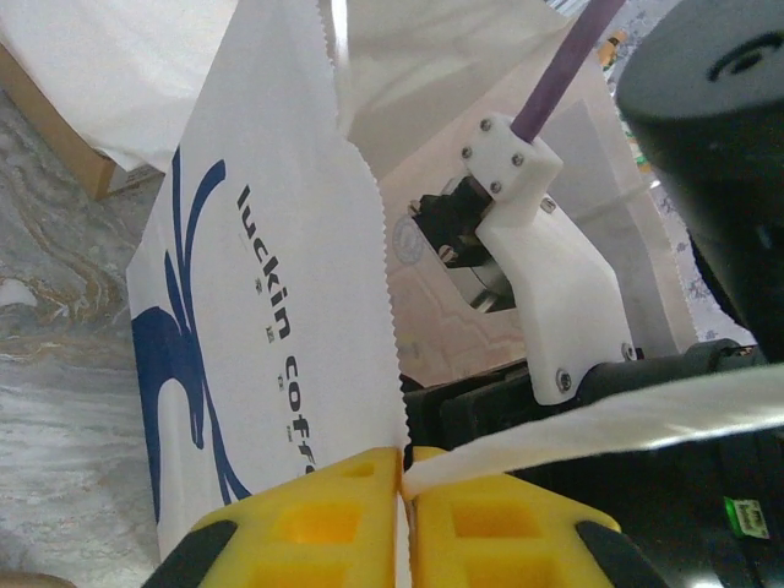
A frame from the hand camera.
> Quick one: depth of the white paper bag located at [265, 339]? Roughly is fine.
Roughly 6 inches.
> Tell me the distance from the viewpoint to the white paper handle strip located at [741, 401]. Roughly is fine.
About 2 inches from the camera.
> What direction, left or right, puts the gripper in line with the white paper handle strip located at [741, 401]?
Right.
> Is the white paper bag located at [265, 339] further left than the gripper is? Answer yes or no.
yes
